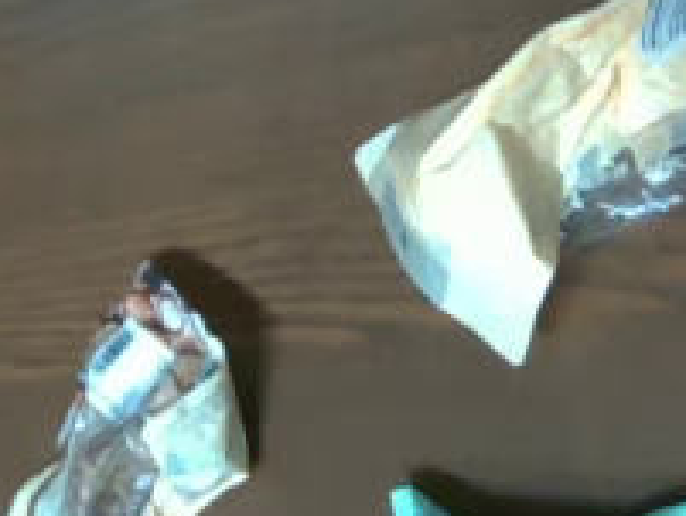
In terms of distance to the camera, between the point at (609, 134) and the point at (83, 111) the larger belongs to the point at (83, 111).
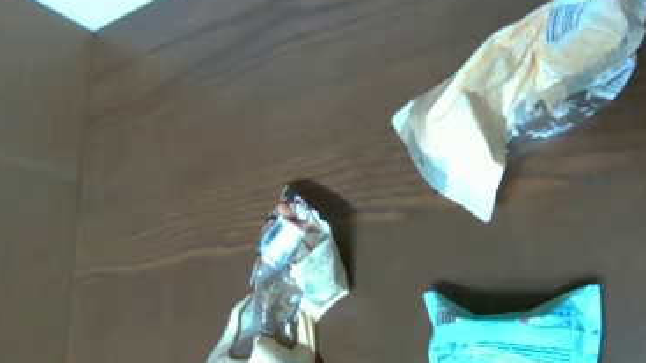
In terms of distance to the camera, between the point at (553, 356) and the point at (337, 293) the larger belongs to the point at (337, 293).
